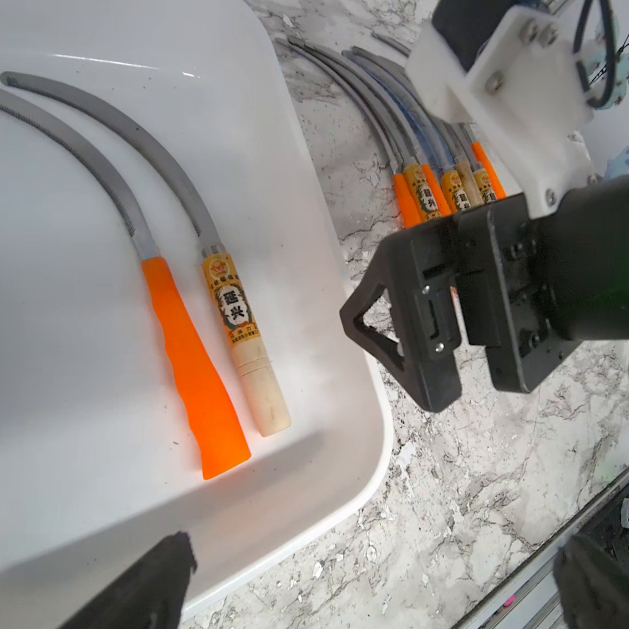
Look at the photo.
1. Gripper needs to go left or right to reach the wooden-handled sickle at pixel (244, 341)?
Hmm, left.
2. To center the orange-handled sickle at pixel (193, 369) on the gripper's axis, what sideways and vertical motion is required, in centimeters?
Move 11.5 centimeters left and 4.2 centimeters down.
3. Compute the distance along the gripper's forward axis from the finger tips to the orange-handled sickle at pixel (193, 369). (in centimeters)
Estimated 15.1 centimeters.
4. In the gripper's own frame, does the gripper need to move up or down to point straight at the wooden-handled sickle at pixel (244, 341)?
You'd move down.
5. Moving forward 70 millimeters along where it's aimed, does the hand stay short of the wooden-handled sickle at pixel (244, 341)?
yep
